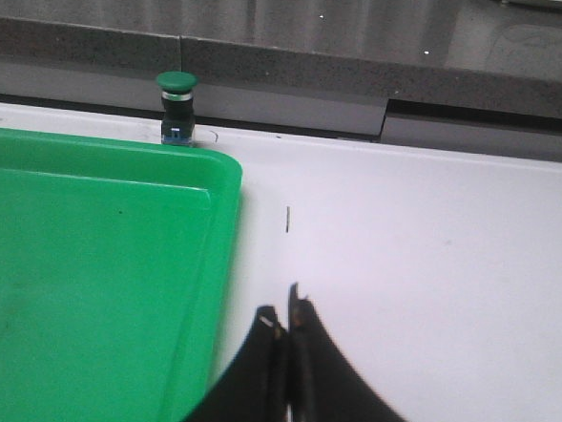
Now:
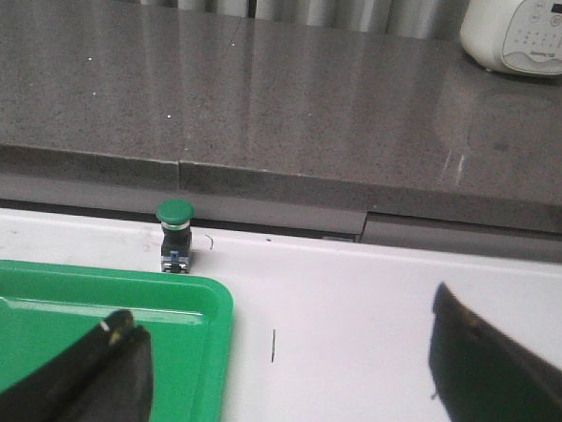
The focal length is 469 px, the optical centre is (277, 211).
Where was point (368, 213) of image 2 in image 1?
[388, 104]
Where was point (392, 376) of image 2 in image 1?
[422, 249]
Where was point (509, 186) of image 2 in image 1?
[543, 72]
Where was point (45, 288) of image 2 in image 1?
[30, 157]
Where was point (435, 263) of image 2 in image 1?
[462, 159]
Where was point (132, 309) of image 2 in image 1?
[131, 183]
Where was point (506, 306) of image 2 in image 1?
[543, 196]
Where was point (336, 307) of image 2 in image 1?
[355, 191]
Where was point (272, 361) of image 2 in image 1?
[287, 232]
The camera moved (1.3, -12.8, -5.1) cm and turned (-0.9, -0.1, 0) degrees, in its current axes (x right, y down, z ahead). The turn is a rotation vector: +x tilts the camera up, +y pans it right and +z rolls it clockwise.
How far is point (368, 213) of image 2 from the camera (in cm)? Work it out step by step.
Same point in image 1: (388, 104)
Lens distortion: small
Without the rotation = (388, 104) rotated by (0.9, 0.1, 0) degrees = (389, 96)
Shift in y = 96 - 213 = -117 px
Pixels from centre = 96 - 211 = -115 px
Depth = (focal length * move down - pixels from centre * move ahead) / shift = (469 * (-12.8) - (-115) * (-5.1)) / (-117) = (-6003.2 - 586.5) / (-117) = -6589.7 / (-117) = 56.3 cm
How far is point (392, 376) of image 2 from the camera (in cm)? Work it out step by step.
Same point in image 1: (422, 249)
Lens distortion: small
Without the rotation = (422, 249) rotated by (0.9, 0.1, 0) degrees = (423, 242)
Shift in y = 242 - 376 = -134 px
Pixels from centre = 242 - 211 = 31 px
Depth = (focal length * move down - pixels from centre * move ahead) / shift = (469 * (-12.8) - 31 * (-5.1)) / (-134) = (-6003.2 - (-158.1)) / (-134) = -5845.1 / (-134) = 43.6 cm
